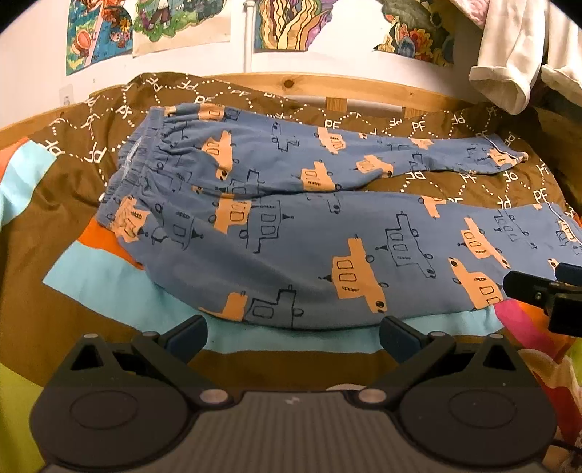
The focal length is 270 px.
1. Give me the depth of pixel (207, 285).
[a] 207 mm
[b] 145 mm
[a]
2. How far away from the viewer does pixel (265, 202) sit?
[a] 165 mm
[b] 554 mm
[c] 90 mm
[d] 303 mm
[d]
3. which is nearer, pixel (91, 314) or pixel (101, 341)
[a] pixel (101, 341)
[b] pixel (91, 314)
[a]
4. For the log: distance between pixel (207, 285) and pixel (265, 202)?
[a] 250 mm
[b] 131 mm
[b]
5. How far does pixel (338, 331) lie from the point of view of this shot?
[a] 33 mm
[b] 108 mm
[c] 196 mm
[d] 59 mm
[c]
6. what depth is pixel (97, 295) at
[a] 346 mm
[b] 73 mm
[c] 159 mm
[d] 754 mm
[c]
